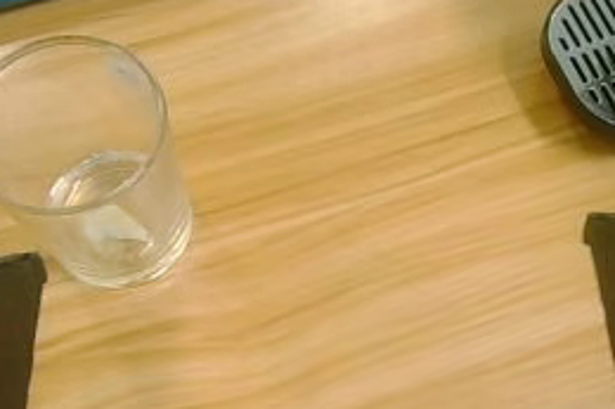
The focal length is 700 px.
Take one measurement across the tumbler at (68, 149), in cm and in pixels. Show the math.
Physical size ≈ 10.1 cm
Edges: (43, 40), (100, 286)
Size in pixels = √((100 - 43)² + (286 - 40)²) = 253 px
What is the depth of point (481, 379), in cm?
30.2
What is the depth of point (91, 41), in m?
0.257
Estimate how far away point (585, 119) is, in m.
0.322
